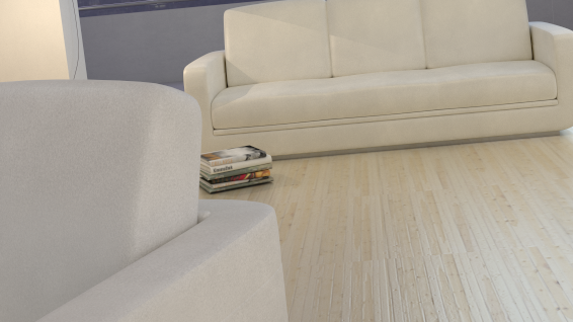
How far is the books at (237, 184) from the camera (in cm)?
450.0
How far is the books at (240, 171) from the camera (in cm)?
449.6
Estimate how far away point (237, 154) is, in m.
4.47
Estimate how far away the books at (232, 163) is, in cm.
449.2
